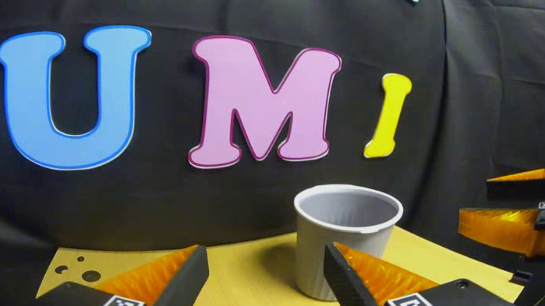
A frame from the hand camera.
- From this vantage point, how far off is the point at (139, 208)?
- 431 millimetres.
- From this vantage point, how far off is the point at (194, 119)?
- 418 millimetres.
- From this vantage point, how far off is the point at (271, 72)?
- 448 millimetres.
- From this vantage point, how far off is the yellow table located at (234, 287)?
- 454 millimetres.
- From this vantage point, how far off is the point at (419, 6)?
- 586 millimetres.
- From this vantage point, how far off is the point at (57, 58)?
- 264 millimetres.
